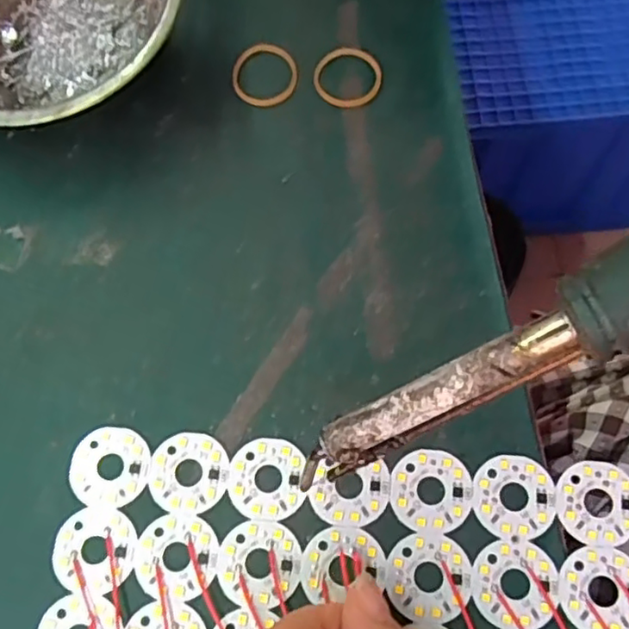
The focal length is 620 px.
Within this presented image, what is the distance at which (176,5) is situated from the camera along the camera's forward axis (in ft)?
0.89

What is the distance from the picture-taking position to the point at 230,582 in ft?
0.72

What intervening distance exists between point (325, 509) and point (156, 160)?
6.88 inches

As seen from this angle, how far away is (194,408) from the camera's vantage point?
24.6 centimetres

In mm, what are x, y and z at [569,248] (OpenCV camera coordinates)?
(452, -115, 1105)

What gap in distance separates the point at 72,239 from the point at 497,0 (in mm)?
885

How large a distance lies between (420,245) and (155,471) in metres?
0.14

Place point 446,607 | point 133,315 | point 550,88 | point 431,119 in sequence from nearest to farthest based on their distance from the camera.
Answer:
point 446,607 → point 133,315 → point 431,119 → point 550,88

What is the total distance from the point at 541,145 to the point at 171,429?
2.653 feet

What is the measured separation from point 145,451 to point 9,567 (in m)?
0.06

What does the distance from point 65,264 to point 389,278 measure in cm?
14.0

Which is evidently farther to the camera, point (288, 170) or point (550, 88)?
point (550, 88)

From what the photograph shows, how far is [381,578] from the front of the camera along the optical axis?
218 mm

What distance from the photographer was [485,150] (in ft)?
2.93

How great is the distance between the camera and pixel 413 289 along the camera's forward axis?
26.0 centimetres

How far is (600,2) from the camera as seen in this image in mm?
938

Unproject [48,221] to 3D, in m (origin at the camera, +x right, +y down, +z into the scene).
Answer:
(-0.118, -0.040, 0.282)

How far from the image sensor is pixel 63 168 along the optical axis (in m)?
0.29

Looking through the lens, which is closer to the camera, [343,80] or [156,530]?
[156,530]

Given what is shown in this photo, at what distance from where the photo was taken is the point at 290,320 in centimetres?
25.8

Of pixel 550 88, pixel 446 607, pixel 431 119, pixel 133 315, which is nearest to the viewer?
pixel 446 607

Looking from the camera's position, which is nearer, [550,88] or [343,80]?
[343,80]

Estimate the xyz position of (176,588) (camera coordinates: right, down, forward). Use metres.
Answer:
(-0.050, 0.100, 0.220)
